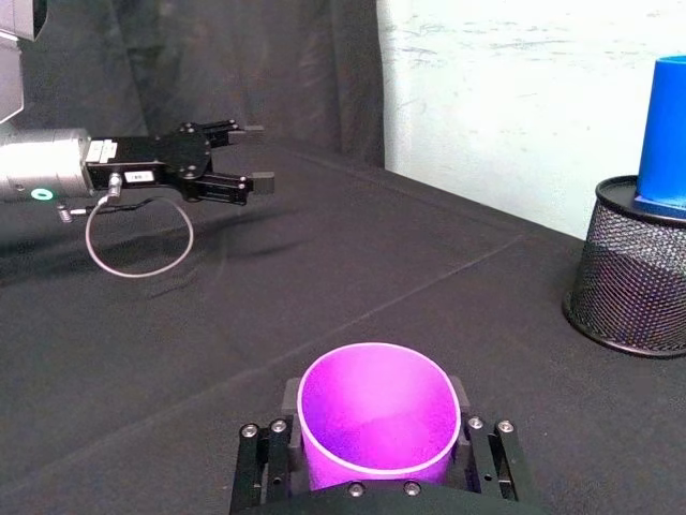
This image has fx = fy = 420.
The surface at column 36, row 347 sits 32.2 centimetres from the camera.
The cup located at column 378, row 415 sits 16.9 centimetres from the camera.
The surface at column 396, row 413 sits 16.7 centimetres from the camera.
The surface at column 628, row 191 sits 28.6 centimetres from the camera.
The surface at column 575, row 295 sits 31.1 centimetres from the camera.
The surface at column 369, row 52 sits 89.5 centimetres from the camera.
